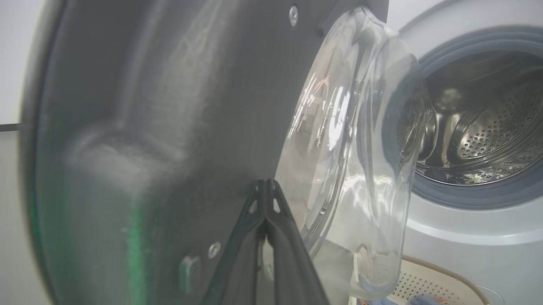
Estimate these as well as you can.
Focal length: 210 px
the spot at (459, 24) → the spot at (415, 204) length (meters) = 0.350
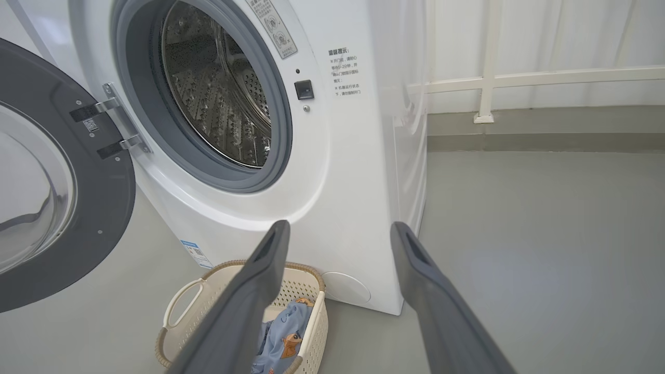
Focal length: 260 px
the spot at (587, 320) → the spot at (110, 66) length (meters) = 0.899
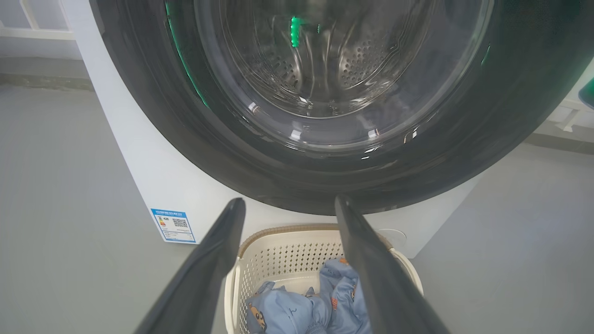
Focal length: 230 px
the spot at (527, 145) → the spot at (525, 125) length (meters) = 1.168
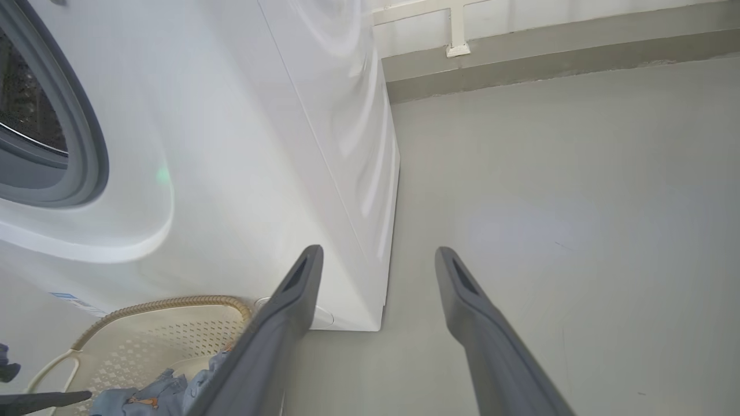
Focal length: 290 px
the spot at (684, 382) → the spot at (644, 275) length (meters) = 0.132
